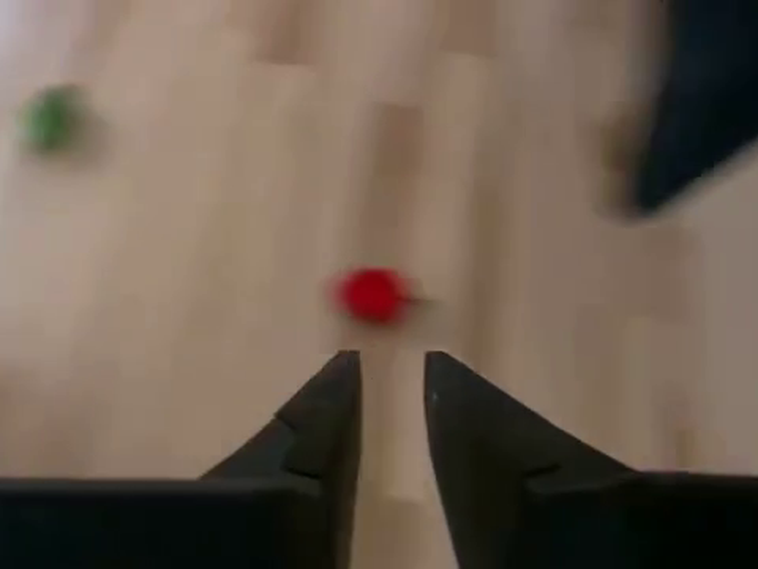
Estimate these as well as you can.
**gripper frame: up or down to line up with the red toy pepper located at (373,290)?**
down

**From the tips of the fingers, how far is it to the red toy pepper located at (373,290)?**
approx. 152 mm

